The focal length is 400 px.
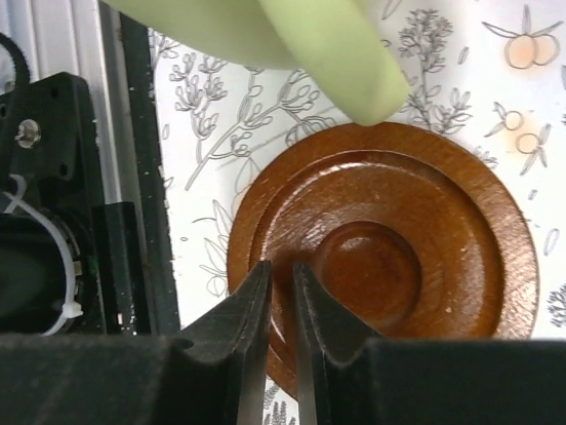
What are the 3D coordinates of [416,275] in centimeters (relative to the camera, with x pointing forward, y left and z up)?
(13.9, -4.7, -2.2)

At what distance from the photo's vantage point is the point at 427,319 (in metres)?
0.137

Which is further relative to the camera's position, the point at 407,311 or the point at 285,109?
the point at 285,109

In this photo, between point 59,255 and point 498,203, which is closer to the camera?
point 498,203

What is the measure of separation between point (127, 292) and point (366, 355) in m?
0.189

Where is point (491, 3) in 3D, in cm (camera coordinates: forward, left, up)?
(13.5, -7.1, 7.1)

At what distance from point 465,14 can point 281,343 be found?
0.136 m

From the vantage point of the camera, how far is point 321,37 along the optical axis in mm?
69

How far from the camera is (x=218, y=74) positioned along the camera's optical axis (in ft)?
0.576

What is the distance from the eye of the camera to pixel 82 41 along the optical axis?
0.210m

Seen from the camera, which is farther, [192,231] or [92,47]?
[92,47]

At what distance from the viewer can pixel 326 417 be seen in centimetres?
5.7

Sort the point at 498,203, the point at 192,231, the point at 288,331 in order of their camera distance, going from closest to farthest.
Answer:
the point at 498,203 < the point at 288,331 < the point at 192,231

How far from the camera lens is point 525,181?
0.434 feet

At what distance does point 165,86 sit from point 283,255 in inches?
3.83

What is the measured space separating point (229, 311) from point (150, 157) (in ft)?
0.456

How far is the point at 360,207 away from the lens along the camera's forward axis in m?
0.143

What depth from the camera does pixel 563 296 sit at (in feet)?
0.422

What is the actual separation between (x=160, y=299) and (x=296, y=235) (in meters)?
0.096

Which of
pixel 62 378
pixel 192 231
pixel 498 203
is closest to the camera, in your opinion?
pixel 62 378

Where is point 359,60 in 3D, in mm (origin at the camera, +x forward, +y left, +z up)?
(70, -13, 26)

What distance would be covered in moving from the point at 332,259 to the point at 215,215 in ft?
0.189

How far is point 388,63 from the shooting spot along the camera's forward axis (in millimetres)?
71
